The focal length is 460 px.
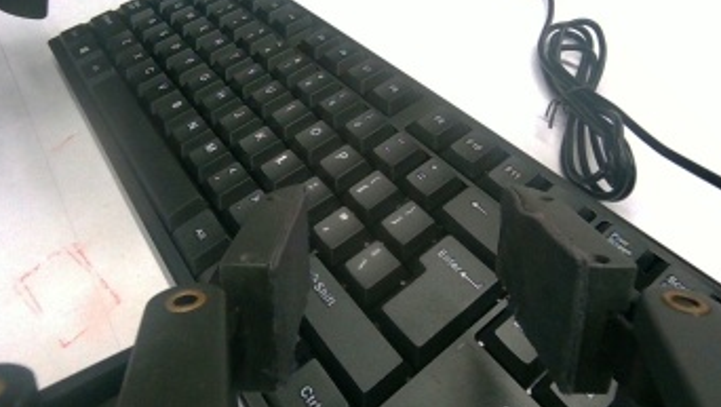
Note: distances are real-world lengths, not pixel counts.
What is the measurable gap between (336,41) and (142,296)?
0.15 metres

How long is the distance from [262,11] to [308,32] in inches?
1.44

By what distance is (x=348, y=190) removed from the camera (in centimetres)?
16.5

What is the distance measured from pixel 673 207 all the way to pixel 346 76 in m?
0.14

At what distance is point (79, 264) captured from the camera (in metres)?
0.18

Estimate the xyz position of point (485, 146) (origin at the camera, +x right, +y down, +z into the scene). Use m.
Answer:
(0.047, -0.021, 0.170)

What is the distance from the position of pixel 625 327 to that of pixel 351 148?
12.5 cm

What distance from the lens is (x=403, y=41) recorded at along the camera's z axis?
0.26m

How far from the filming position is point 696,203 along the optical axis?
0.565 feet

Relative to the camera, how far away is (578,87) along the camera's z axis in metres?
0.20

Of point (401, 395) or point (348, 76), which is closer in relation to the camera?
point (401, 395)

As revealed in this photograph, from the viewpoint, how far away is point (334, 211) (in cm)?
16.1

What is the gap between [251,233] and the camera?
0.08 meters

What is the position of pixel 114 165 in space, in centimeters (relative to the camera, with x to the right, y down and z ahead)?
(-10.7, -1.7, 20.0)

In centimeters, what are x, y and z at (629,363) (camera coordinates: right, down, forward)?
(4.0, 2.4, 6.7)

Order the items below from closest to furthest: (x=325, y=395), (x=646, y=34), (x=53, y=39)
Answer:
(x=325, y=395)
(x=646, y=34)
(x=53, y=39)

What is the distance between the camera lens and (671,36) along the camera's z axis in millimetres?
238

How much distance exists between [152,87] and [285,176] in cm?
9.9

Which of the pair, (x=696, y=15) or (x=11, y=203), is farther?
(x=696, y=15)

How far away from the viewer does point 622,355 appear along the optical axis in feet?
0.23

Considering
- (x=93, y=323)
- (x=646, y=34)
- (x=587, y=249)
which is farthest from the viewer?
(x=646, y=34)

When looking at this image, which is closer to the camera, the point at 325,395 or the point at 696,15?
the point at 325,395

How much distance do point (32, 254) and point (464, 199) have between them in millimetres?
177
